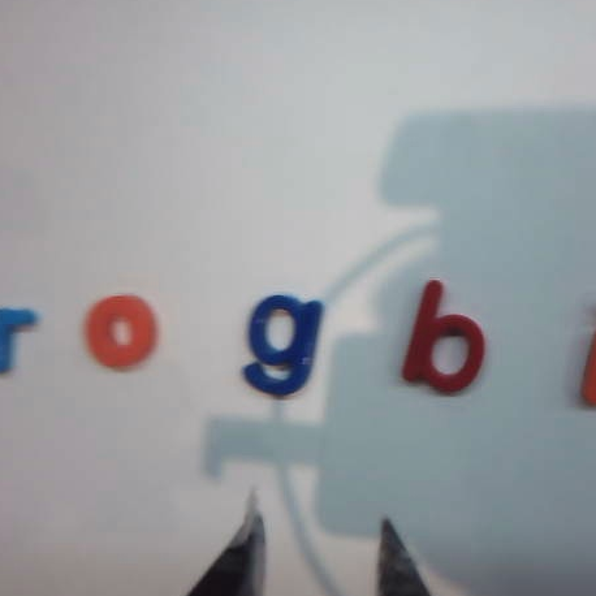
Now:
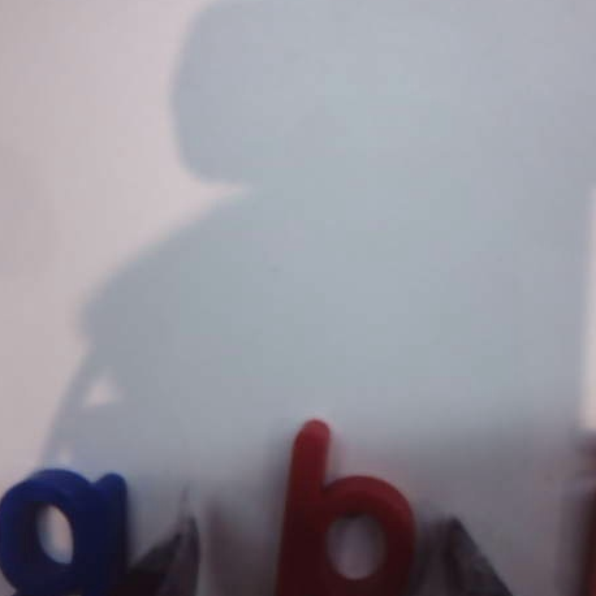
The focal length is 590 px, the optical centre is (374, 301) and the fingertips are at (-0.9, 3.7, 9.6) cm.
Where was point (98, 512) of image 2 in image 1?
[307, 318]
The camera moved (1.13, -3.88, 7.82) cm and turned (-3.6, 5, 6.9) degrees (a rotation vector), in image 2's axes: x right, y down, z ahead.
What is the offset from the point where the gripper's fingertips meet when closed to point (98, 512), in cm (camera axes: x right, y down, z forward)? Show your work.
Same point in image 1: (307, 318)
Lens distortion: small
With the camera's turn undone = (307, 318) rotated by (3.6, -5, -6.9) degrees = (255, 292)
Shift in y = 292 - 512 = -220 px
Pixels from centre = 292 - 301 = -9 px
Depth = (focal length * move down - pixels from centre * move ahead) / shift = (590 * (-3.88) - (-9) * 7.82) / (-220) = (-2289.2 - (-70.38)) / (-220) = -2218.82 / (-220) = 10.1 cm
Right of the camera = (x - centre x) * depth / focal length = (98 - 374) * 10.1 / 590 = -4.7 cm
Down from the camera = (y - centre y) * depth / focal length = (512 - 301) * 10.1 / 590 = 3.6 cm
Offset = (right, down, depth) - fingertips = (-4.7, 3.6, 10.1) - (-0.9, 3.7, 9.6) = (-3.8, -0.1, 0.5) cm
Would the fingertips close on that exact spot? maybe
